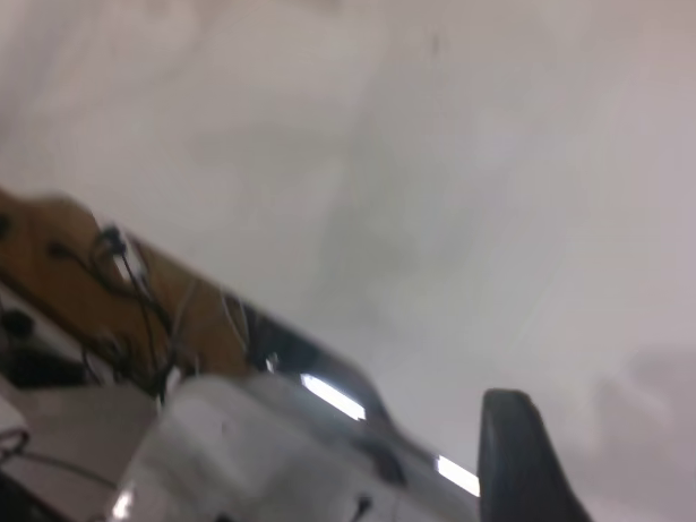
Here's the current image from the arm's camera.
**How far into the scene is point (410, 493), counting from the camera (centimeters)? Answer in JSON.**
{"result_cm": 47.0}

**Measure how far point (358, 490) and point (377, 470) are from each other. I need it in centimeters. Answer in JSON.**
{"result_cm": 1.9}

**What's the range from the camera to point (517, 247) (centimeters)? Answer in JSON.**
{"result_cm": 46.4}

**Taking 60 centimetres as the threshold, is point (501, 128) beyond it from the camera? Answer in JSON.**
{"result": false}

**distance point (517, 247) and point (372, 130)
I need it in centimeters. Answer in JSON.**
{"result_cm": 14.0}

